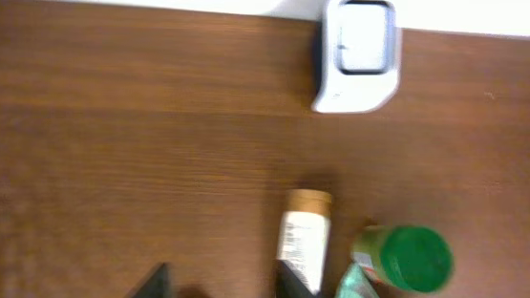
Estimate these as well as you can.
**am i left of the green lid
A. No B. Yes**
B

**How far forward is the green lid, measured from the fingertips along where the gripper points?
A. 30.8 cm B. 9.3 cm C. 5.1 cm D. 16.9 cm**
D

